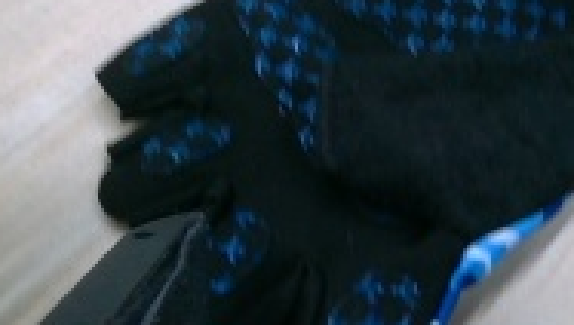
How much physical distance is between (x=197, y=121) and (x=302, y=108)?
21 millimetres

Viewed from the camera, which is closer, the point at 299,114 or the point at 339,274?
the point at 339,274

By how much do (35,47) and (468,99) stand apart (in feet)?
0.319

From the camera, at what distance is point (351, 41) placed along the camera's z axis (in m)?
0.141

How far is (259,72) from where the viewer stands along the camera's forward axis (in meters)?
0.137

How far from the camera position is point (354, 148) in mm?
119

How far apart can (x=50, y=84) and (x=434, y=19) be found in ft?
0.276

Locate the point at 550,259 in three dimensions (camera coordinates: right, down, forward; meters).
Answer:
(0.052, 0.019, 0.124)

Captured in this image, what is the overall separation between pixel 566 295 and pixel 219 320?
6.4 cm

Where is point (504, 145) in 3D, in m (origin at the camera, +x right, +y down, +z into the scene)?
(0.041, -0.003, 0.121)

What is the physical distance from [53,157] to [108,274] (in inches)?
2.70

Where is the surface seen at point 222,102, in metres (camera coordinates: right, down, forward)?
(-0.012, -0.012, 0.135)

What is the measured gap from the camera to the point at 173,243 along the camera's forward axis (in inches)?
3.39

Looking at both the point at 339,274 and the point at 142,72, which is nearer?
the point at 339,274

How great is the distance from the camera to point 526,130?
123mm

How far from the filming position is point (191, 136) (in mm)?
132

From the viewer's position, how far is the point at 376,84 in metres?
0.126

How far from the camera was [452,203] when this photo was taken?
0.114 m

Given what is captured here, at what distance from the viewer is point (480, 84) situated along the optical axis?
0.421 ft

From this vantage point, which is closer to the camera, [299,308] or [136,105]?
[299,308]
